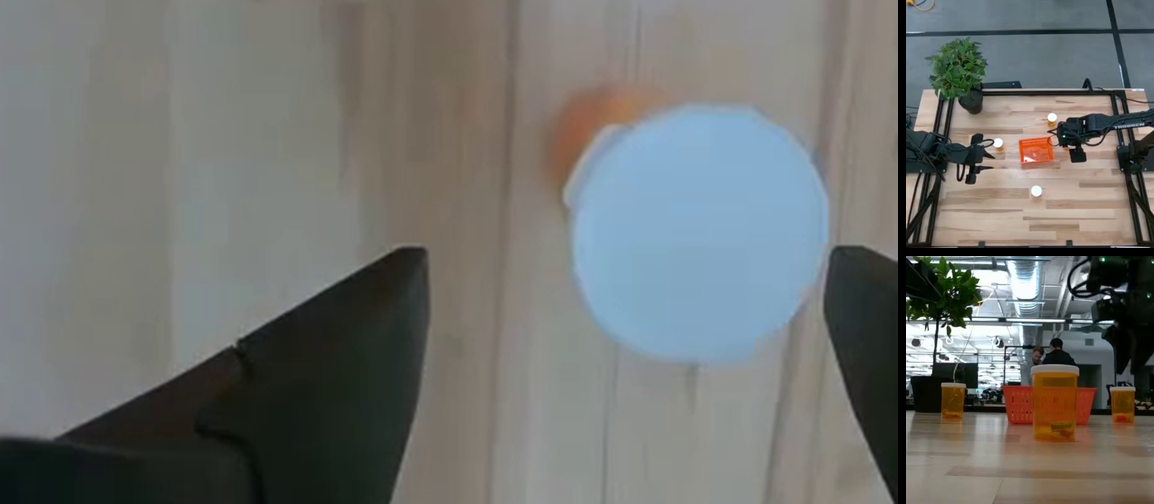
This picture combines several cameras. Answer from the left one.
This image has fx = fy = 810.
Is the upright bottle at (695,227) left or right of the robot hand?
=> right
